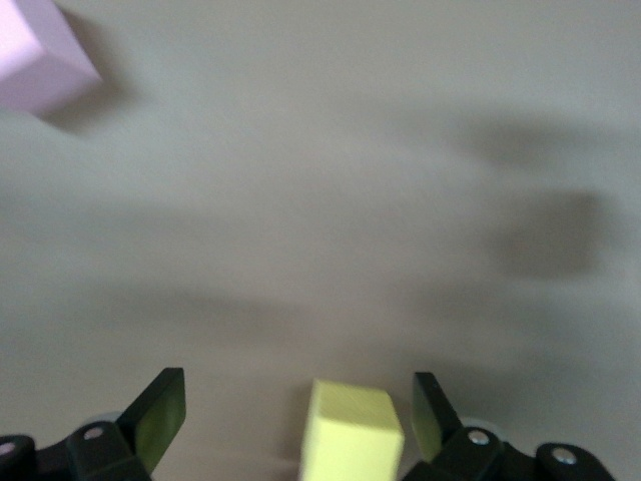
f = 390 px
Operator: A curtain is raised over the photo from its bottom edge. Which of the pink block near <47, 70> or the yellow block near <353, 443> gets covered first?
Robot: the yellow block
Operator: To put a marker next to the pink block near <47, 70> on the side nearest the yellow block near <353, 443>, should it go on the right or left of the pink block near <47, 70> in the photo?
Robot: right
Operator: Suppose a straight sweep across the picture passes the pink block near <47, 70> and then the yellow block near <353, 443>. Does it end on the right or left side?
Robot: right
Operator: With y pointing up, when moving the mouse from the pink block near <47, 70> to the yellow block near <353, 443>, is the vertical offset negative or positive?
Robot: negative
